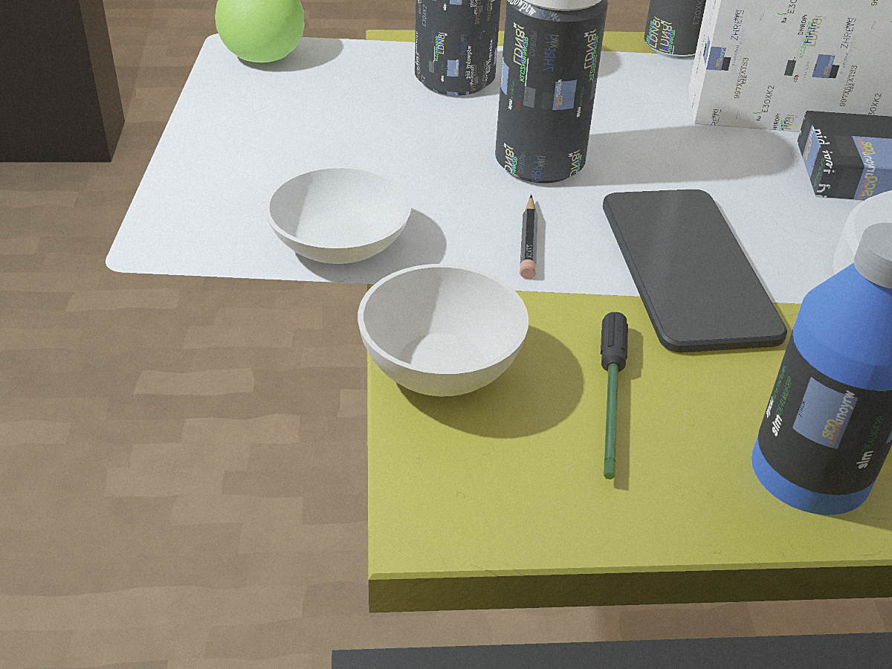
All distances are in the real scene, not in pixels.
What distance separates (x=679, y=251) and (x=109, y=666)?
3.555ft

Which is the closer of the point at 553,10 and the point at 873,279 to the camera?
the point at 873,279

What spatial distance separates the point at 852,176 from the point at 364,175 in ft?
1.08

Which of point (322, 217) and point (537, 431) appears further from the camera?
point (322, 217)

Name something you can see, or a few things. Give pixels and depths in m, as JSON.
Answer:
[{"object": "screwdriver", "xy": [612, 366], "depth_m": 0.573}, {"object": "pencil", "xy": [528, 241], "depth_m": 0.659}]

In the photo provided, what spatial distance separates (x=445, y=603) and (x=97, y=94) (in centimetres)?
200.0

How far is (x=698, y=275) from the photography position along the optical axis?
64.0 centimetres

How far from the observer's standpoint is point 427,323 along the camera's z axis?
59.8 cm

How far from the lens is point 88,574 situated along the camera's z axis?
4.994 ft

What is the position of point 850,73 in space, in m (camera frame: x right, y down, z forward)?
(0.292, -0.188, 0.759)

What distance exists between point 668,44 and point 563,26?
0.836 feet

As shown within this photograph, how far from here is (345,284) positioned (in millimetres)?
2052

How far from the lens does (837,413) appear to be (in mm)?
471

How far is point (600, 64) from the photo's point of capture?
0.86 meters

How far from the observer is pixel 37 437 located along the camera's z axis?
1.72 meters

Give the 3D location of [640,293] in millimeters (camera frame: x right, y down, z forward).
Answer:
(117, -24, 633)

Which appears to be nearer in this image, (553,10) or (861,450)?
(861,450)

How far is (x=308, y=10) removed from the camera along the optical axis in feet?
9.79
